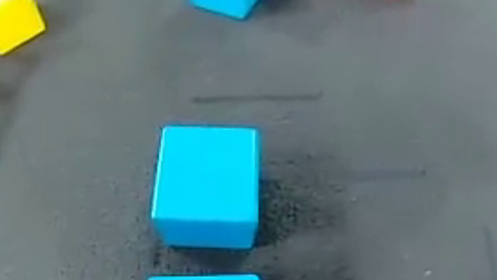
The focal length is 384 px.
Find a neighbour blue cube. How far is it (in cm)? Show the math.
Position in the image: (206, 183)
Edge pixels: (153, 184), (259, 189)
Size in pixels = √((259 − 153)² + (189 − 184)²) = 106 px
Actual size ≈ 3.0 cm
Distance = focal length × actual size ÷ size in pixels = 384 × 3.0 ÷ 106 = 10.9 cm
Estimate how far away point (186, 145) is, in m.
0.113
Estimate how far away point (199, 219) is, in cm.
10.4
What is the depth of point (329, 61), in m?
0.162
